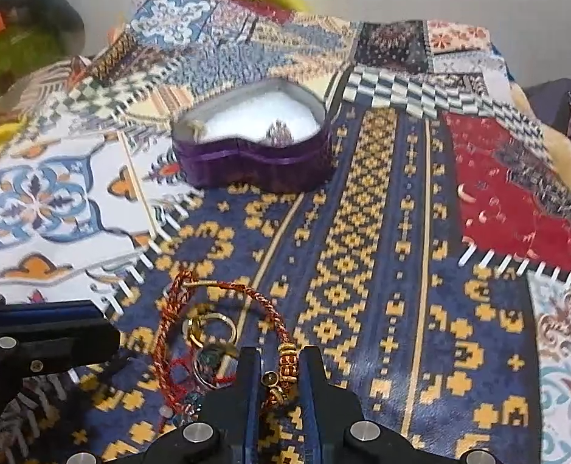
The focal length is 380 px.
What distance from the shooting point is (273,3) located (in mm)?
1251

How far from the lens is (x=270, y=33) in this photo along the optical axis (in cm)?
55.7

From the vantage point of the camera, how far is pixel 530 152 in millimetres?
265

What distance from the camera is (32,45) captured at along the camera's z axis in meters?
1.249

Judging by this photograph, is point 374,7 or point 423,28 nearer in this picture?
point 423,28

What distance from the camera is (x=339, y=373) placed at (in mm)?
127

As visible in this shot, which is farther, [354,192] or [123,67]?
[123,67]

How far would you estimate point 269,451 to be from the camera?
0.359 feet

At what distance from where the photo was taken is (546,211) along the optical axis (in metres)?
0.189

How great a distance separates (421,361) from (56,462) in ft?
0.470

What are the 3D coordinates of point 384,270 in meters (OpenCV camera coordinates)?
(0.044, 0.017, 0.163)

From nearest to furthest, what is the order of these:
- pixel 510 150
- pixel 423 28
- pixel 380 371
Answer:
pixel 380 371 → pixel 510 150 → pixel 423 28

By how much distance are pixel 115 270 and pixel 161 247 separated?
0.028 m

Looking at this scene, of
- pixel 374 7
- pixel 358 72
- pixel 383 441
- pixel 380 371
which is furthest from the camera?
pixel 374 7

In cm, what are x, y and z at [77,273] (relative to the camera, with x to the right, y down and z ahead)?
(-11.1, 2.1, 17.8)

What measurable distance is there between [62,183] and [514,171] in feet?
1.017

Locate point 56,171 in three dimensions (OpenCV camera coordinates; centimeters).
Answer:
(-16.4, -4.7, 23.3)

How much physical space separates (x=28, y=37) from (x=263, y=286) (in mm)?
1774

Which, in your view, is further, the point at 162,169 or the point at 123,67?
the point at 123,67

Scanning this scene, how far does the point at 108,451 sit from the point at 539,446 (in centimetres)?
15.5

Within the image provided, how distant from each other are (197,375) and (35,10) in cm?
180.4

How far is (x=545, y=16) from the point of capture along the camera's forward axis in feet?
3.212

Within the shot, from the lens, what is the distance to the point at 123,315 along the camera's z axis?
0.526ft
